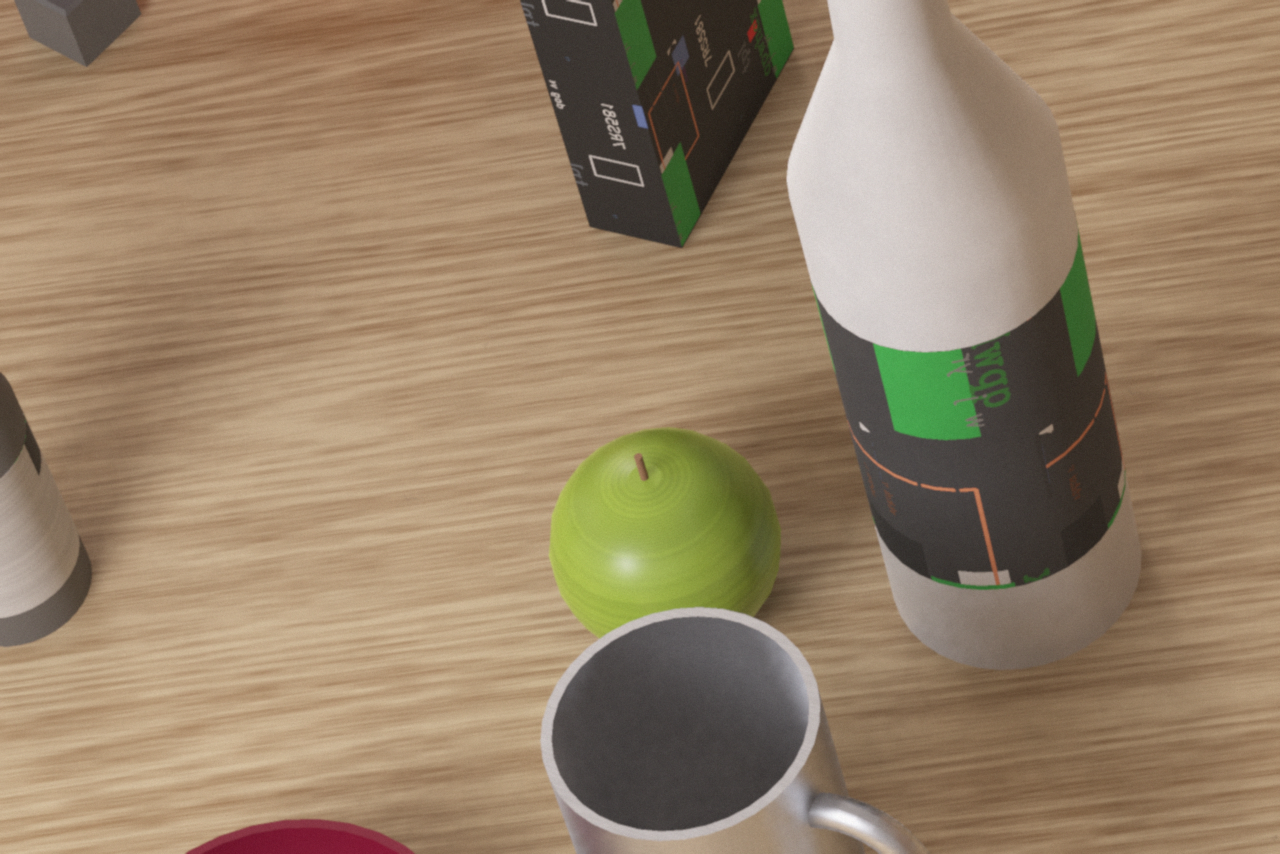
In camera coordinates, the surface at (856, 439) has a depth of 148 centimetres.
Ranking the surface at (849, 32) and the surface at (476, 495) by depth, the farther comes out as the surface at (476, 495).
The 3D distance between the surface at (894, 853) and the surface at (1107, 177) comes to 33 centimetres.
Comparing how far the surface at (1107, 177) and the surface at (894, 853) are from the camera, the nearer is the surface at (894, 853).
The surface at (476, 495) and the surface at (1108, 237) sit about 22 centimetres from each other.
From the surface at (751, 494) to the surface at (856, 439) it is 6 centimetres.
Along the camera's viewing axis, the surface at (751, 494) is 152 centimetres out.
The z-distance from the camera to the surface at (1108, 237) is 162 centimetres.
